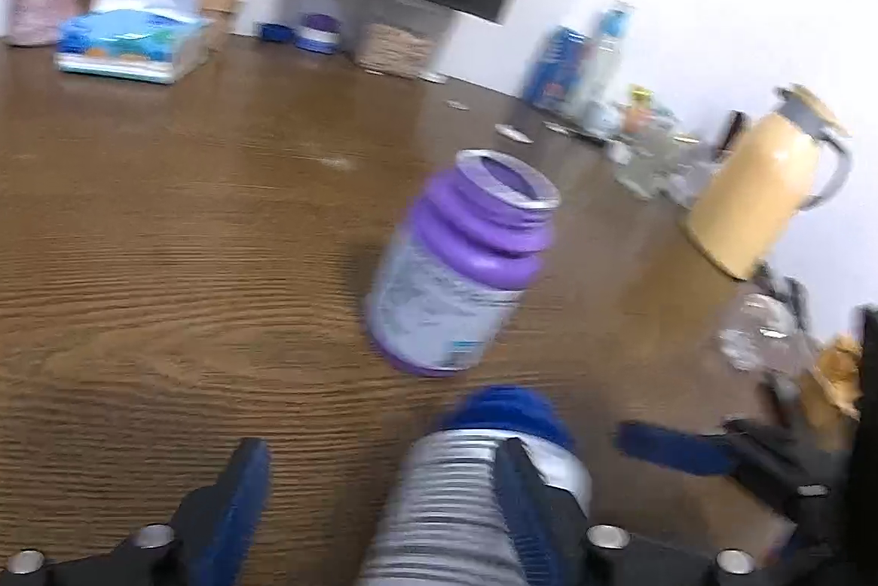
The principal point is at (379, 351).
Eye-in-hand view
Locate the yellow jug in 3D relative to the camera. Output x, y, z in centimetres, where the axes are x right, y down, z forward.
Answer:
(51.6, -18.6, 46.1)
